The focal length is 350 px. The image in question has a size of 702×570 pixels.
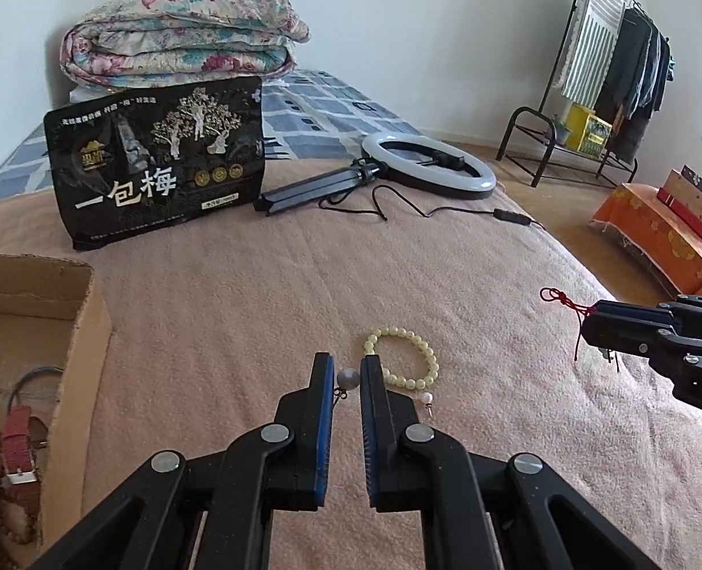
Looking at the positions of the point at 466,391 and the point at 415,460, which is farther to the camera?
the point at 466,391

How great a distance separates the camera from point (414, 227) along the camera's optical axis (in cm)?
43.8

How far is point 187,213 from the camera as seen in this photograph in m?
0.350

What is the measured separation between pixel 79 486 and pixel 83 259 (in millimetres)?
232

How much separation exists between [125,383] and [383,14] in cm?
172.9

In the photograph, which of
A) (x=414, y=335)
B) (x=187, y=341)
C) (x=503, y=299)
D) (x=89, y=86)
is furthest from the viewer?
(x=89, y=86)

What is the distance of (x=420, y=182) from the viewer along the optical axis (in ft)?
1.691

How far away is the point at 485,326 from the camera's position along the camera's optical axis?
12.76 inches

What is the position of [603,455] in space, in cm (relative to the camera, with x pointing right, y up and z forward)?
(22.8, -15.5, 23.0)

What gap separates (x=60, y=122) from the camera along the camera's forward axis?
0.693 feet

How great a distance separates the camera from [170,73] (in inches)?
30.31

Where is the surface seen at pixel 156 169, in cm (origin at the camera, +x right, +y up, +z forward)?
(-19.7, 11.7, 30.7)

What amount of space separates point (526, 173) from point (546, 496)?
7.033 feet

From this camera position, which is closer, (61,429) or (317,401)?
(317,401)

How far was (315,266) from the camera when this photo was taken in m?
0.344

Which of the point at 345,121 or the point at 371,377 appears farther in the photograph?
the point at 345,121

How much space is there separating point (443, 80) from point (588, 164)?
1615 mm

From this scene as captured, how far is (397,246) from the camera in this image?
0.396 metres

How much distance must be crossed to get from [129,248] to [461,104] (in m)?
1.972

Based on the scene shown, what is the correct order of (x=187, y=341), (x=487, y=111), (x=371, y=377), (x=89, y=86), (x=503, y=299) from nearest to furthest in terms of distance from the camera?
(x=371, y=377) < (x=187, y=341) < (x=503, y=299) < (x=89, y=86) < (x=487, y=111)

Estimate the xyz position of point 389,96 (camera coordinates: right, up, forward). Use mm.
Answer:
(199, 953, 1607)

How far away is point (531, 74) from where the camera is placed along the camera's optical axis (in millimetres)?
1749

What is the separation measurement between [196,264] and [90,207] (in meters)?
0.127
